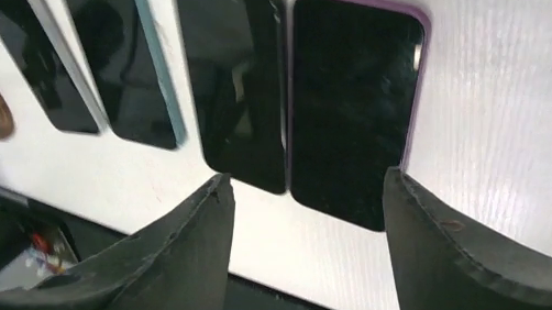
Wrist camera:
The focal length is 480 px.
Query: tcp to the dark phone seen at 33,44 along the approach axis, how far
[A] 41.8 cm [B] 13.7 cm [C] 19.9 cm [D] 28.8 cm
Result: C
Query: After a 5 cm push forward along its pointing axis, is the end effector still shy of the black phone seen at 233,77?
[A] No [B] Yes
Result: B
Query: does the teal-edged phone seen at 116,39 fall within 50 cm of gripper tips
[A] No [B] Yes
Result: B
Query: What distance is the purple-edged phone seen at 354,104 from the robot's fingertips?
[A] 21.0 cm [B] 38.3 cm [C] 11.5 cm [D] 6.3 cm
Result: C
